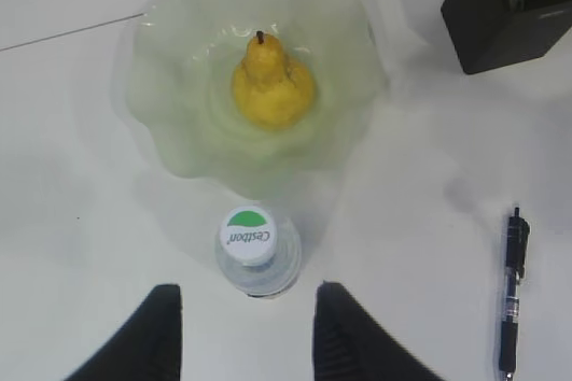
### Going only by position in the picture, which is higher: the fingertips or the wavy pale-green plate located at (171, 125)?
The wavy pale-green plate located at (171, 125) is higher in the picture.

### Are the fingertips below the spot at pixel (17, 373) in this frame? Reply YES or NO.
NO.

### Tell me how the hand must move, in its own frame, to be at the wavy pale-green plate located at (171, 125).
Move 0.061 meters left, 0.047 meters down and 0.350 meters forward.

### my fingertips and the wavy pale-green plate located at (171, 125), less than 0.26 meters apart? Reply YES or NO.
NO.

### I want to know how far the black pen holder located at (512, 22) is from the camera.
Approximately 0.397 meters.

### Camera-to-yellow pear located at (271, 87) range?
Close to 0.430 meters.

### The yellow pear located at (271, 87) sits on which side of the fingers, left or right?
Should be right.

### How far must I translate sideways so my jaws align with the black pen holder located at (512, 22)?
Should be 0.200 meters right.

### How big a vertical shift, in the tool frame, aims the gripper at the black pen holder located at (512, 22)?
Just 0.042 meters up.

